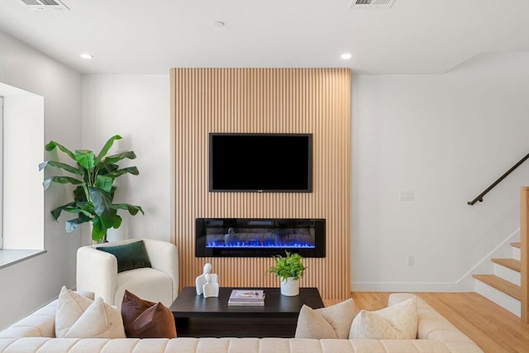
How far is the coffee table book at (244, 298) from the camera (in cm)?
285.4
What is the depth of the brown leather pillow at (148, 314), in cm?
161.3
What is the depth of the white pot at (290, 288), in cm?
300.8
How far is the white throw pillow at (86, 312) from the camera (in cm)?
152.1
